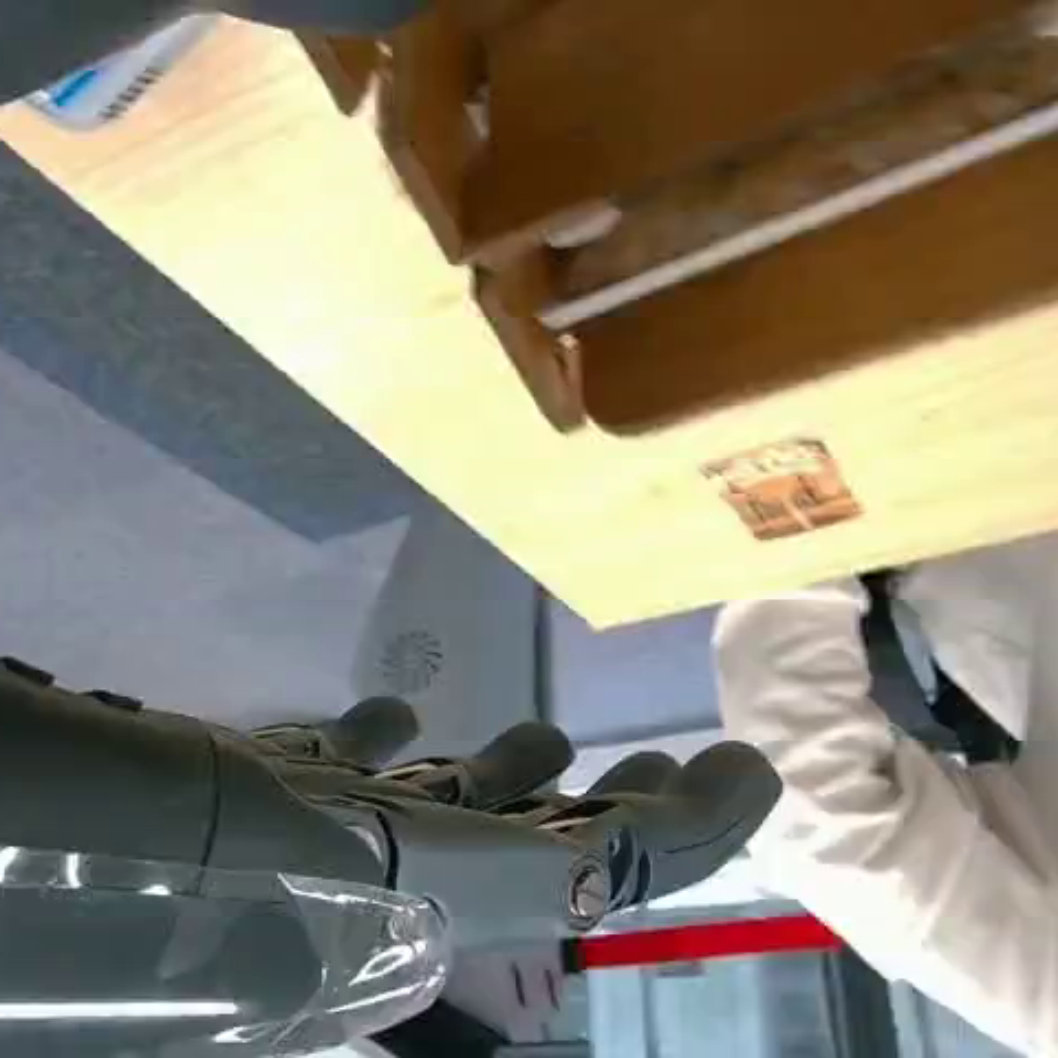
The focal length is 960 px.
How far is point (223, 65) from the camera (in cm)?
25.1
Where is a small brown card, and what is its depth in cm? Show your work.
Location: (785, 494)
Opposite edges: (732, 504), (838, 474)
Size in pixels = √((838 − 732)² + (504 − 474)²) = 110 px
Physical size ≈ 5.1 cm
Distance from the camera = focal length × physical size / size in pixels = 960 × 5.1 / 110 = 44.5 cm
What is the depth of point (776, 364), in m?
0.147
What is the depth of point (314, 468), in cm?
185.6
